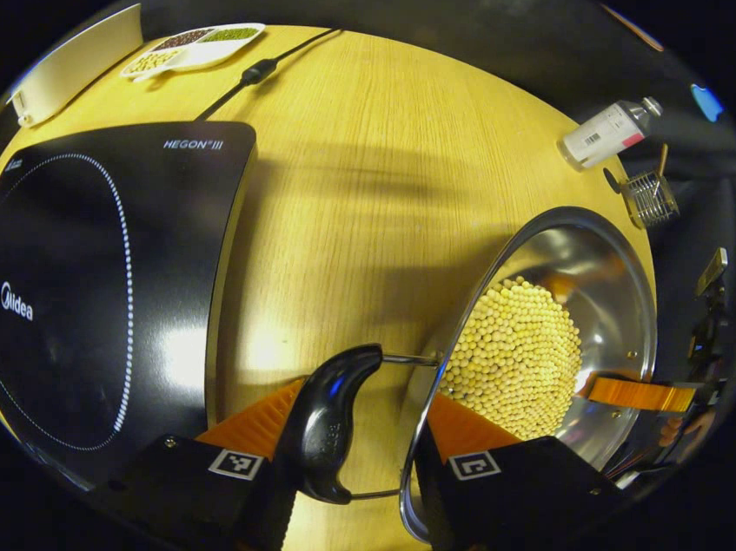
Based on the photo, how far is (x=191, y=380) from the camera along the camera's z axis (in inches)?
3.48

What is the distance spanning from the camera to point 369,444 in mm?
147

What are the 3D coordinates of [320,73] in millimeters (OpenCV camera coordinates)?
(-44, -222, 198)

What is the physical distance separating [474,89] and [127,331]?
0.41m

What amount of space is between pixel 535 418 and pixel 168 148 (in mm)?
323

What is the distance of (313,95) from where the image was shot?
0.19 meters

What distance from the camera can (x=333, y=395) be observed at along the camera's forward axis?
98 millimetres

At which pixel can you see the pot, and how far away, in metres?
(573, 300), 0.204 metres

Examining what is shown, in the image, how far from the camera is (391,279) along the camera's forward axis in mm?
172

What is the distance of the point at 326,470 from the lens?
0.264ft

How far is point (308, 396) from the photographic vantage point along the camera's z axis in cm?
9.8

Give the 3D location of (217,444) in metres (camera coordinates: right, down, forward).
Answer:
(-0.053, 0.070, 0.071)

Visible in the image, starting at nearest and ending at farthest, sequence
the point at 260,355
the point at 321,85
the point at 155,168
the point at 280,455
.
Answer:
the point at 280,455 → the point at 155,168 → the point at 260,355 → the point at 321,85

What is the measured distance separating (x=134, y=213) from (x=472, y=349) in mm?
216

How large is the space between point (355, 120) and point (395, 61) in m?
0.15

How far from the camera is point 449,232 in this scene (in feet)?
0.63

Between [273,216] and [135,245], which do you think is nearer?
[135,245]

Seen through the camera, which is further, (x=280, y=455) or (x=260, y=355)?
(x=260, y=355)
